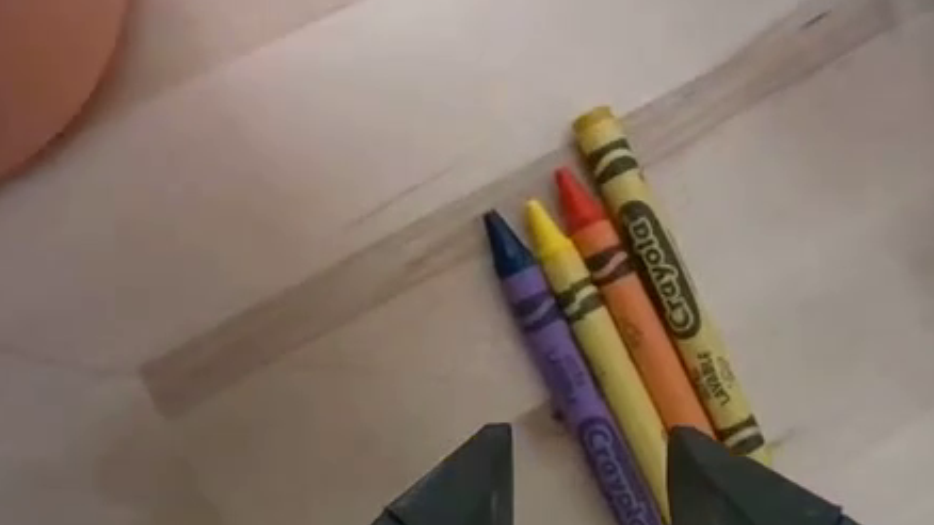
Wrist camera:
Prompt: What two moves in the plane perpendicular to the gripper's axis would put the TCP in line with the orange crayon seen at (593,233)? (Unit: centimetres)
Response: 0.2 cm to the right; 2.8 cm up

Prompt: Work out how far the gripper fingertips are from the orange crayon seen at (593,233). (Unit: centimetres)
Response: 4.7 cm

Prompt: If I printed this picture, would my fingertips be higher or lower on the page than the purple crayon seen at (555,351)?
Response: lower

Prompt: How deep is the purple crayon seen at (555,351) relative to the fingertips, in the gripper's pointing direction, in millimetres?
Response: 30 mm

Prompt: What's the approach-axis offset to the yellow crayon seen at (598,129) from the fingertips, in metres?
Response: 0.046 m

